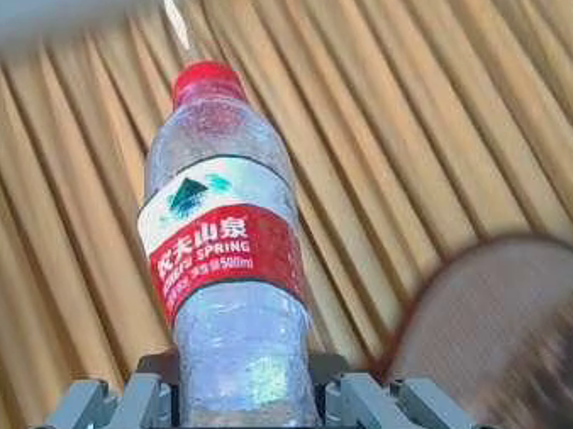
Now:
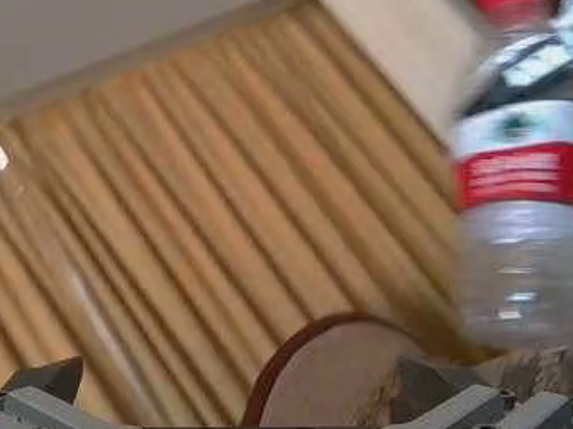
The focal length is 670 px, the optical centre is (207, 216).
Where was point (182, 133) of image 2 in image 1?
[369, 19]
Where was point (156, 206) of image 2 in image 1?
[332, 94]
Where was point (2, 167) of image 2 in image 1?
[182, 39]
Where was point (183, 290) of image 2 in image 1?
[349, 185]
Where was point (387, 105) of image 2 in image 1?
out of view
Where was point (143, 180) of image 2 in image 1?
[321, 66]
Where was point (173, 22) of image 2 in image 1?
out of view
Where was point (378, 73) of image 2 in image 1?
out of view
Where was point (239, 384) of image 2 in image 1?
[394, 287]
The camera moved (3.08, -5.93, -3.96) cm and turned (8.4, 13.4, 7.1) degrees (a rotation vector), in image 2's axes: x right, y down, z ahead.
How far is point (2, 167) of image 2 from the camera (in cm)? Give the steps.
In image 1: (182, 39)
Lens distortion: small
Without the rotation = (182, 39) rotated by (-8.4, -13.4, -7.1) degrees = (8, 150)
Disparity in y = 150 − 167 = -17 px
Pixels from centre = 150 − 216 = -66 px
Depth = (focal length × move down − pixels from centre × move ahead) / disparity = (670 × (-5.93) − (-66) × (-3.96)) / (-17) = (-3973.1 − 261.36) / (-17) = -4234.46 / (-17) = 249.1 cm
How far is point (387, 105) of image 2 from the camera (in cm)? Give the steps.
In image 1: out of view, so can't triangulate
Depth ≈ 304.6 cm
